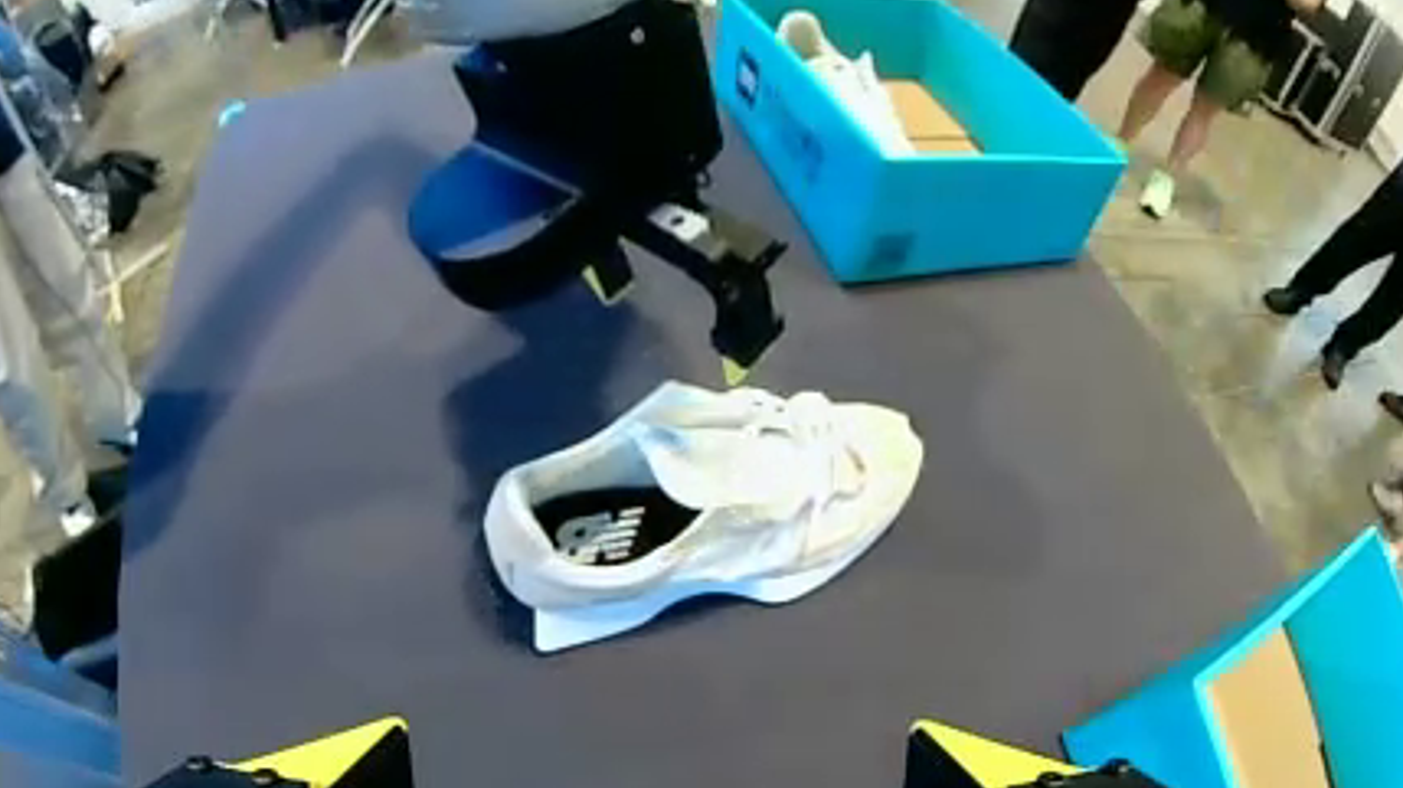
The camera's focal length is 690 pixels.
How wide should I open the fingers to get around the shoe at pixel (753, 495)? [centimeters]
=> 12.2 centimeters.
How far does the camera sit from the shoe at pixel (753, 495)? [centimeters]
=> 36.6 centimeters.
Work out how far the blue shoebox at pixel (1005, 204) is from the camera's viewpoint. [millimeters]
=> 522 millimeters.
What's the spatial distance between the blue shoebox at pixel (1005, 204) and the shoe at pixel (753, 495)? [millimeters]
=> 393 millimeters.
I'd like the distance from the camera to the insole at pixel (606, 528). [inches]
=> 16.2 inches.
